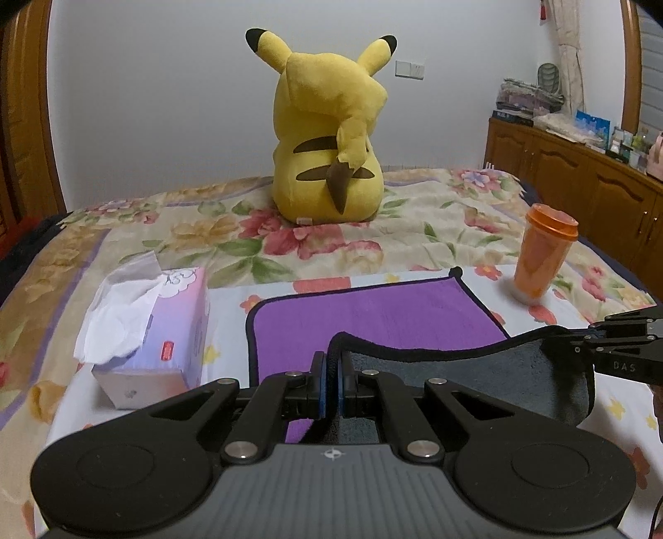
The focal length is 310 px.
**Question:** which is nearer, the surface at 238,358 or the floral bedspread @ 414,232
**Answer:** The surface at 238,358

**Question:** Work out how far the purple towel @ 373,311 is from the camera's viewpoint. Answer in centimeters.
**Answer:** 36.6 cm

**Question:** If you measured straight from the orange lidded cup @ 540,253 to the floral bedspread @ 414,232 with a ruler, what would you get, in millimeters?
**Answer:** 286 mm

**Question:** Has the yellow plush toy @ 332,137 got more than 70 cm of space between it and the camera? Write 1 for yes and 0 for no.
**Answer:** 0

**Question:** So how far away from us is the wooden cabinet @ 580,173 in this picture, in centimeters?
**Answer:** 103.8 cm

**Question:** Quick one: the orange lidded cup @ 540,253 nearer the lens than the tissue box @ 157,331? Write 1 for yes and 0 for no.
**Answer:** 0

